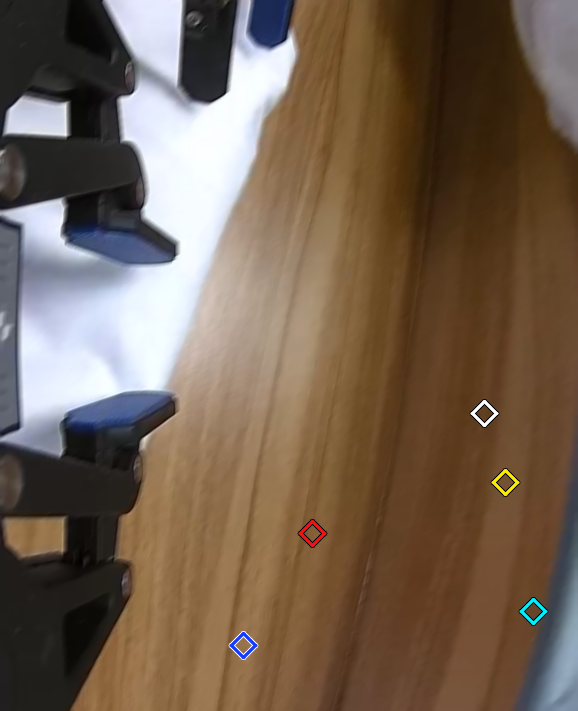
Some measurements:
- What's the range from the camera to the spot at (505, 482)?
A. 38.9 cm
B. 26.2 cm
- B.
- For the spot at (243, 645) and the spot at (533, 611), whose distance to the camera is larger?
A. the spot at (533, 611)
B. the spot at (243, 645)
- B.
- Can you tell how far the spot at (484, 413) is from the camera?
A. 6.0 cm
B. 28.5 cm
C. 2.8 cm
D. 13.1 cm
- B.
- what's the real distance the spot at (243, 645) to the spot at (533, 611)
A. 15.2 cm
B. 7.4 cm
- A.
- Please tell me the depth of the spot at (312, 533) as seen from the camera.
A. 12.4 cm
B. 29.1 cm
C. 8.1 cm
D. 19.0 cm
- B.
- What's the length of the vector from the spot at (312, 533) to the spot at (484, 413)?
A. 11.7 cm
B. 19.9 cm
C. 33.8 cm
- A.
